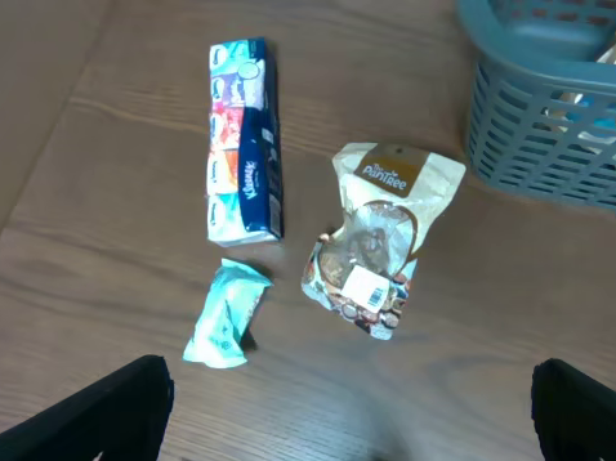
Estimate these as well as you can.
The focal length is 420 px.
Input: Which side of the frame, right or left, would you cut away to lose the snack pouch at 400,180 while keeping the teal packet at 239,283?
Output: right
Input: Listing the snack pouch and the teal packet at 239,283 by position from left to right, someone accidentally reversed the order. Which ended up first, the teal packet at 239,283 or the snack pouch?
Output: the snack pouch
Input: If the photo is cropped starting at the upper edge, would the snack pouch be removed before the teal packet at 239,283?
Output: yes
